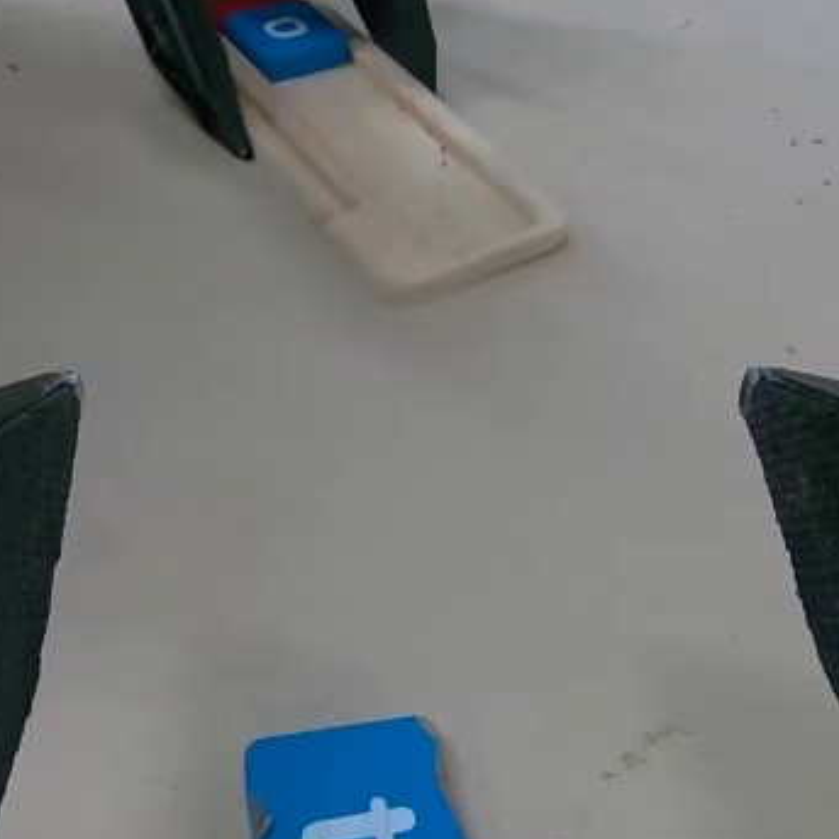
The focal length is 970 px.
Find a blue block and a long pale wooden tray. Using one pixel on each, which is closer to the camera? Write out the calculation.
Blue block: at (289, 40), depth ≈ 30.4 cm
Long pale wooden tray: at (396, 179), depth ≈ 26.8 cm
Depths: 26.8 < 30.4
Closer: long pale wooden tray
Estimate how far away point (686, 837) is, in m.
0.146
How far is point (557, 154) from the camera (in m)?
0.284
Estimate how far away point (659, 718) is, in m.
0.159
